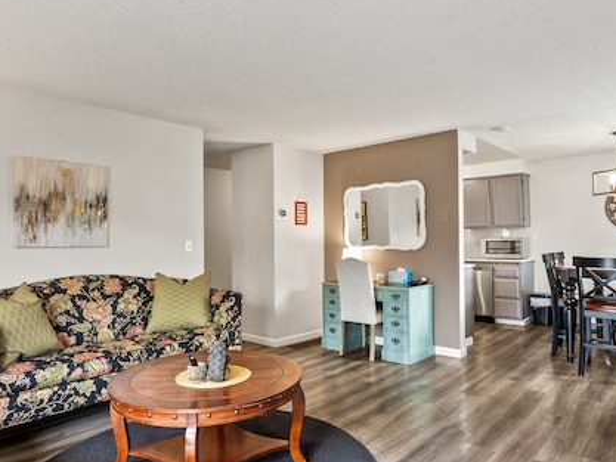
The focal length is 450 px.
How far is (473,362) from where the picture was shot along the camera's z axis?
4314 millimetres

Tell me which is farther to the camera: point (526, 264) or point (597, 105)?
point (526, 264)

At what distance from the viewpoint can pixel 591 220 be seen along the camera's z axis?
20.0 ft

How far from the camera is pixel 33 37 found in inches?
97.5

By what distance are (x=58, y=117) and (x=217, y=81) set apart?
1.41 m

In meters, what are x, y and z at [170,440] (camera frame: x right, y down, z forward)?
(-0.73, 1.12, 2.34)

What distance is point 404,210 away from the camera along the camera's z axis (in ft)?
16.7

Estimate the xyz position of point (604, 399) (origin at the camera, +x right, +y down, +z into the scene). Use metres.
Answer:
(2.16, 1.23, 3.22)

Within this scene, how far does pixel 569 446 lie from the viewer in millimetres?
2477

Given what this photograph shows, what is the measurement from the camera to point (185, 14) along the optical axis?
2238 mm

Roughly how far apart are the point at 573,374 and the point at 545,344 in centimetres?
118

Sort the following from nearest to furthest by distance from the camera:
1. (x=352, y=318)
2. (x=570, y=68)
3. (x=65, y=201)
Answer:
1. (x=570, y=68)
2. (x=65, y=201)
3. (x=352, y=318)

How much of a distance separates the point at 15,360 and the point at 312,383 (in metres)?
2.13

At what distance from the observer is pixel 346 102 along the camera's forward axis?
11.9ft

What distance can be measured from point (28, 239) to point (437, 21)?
316 cm

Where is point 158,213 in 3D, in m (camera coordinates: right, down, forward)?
(-1.40, -0.16, 4.18)

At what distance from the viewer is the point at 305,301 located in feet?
18.1

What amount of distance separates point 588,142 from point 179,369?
527 cm

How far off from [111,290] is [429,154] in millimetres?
3434

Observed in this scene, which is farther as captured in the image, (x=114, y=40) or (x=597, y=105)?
(x=597, y=105)

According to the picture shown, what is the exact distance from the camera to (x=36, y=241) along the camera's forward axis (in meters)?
3.38

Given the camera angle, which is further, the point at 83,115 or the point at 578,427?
the point at 83,115

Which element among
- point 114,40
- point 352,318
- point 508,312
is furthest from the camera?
point 508,312
